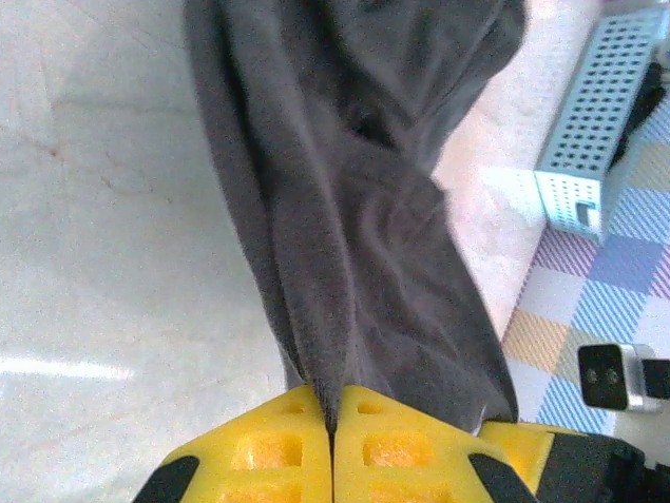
the depth at the spot at (366, 218)? Reply in plain English. -> Approximately 25.6 centimetres.
camera distance: the spot at (153, 155) less than the spot at (302, 101)? (Y/N) -> Y
How much farther away does the spot at (566, 47) sit than the spot at (39, 112)? Reply in plain English. -> About 40.6 centimetres.
